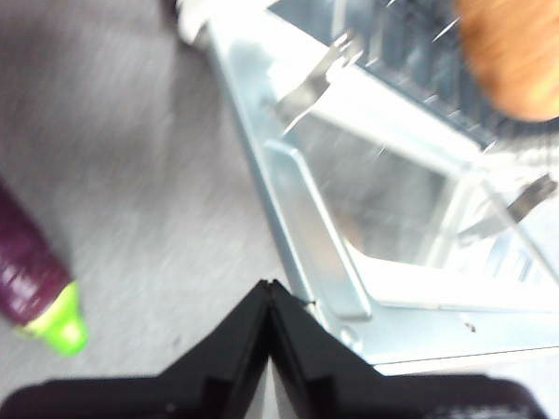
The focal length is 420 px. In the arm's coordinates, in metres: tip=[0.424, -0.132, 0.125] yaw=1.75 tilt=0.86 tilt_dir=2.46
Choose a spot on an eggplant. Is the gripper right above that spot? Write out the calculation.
Eggplant: pixel (12, 265)
Going straight down, the gripper lands at: (121, 297)
Error right in the image ≈ -0.052 m
Error up in the image ≈ 0.014 m
Image right, in the arm's axes = (cos(yaw), sin(yaw)) = (cos(1.75), sin(1.75)) = (-0.178, 0.984)
Image up, in the arm's axes = (-sin(yaw), cos(yaw)) = (-0.984, -0.178)
Move = error right × image right + error up × image up = -0.052 × (-0.178, 0.984) + 0.014 × (-0.984, -0.178) = (-0.005, -0.054) m
Goal = tip + move = (0.424, -0.132) + (-0.005, -0.054) = (0.419, -0.186) m
Length of the move = √((-0.005)² + (-0.054)²) = 0.054 m
Lined up (within 0.02 m)? 0.054 ≥ 0.02, so no
